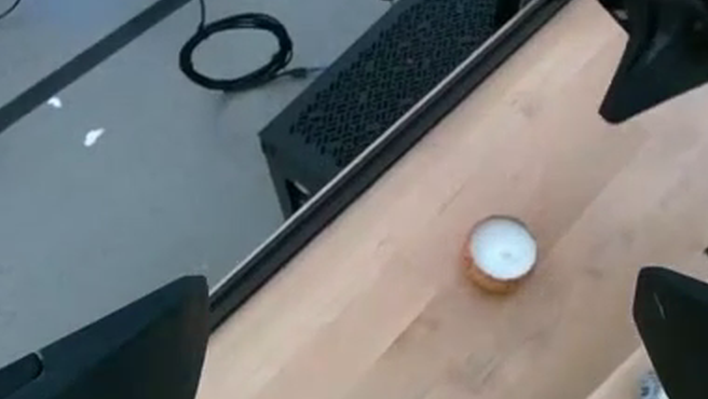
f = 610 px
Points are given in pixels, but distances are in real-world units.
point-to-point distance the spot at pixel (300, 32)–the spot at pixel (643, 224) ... 140 cm.
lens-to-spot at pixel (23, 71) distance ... 172 cm.
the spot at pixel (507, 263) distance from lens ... 49 cm.
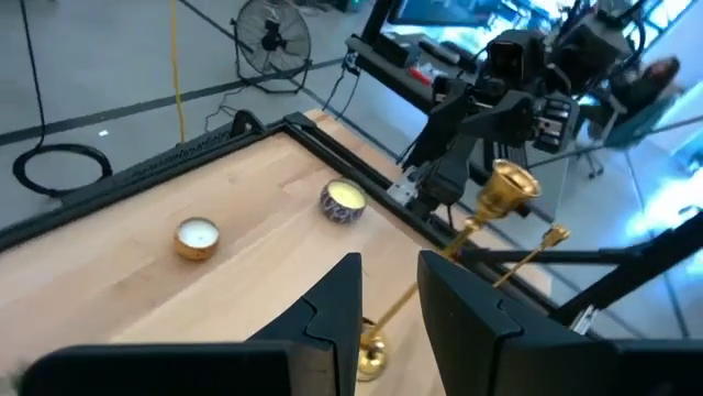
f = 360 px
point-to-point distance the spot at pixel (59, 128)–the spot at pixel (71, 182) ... 40 cm.
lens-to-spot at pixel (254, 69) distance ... 275 cm.
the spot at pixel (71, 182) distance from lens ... 146 cm.
